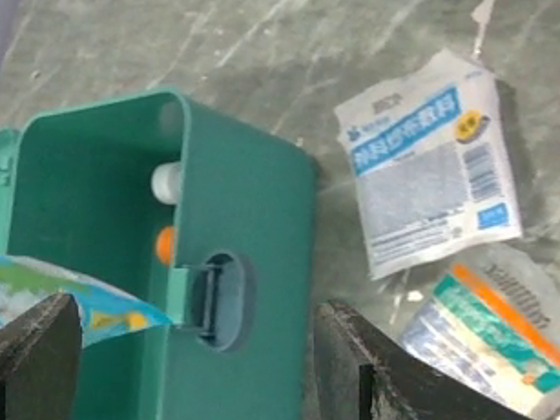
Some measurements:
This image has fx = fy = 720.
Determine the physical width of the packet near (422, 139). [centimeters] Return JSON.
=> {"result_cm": 8.5}
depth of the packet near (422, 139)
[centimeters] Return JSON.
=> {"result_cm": 38.9}
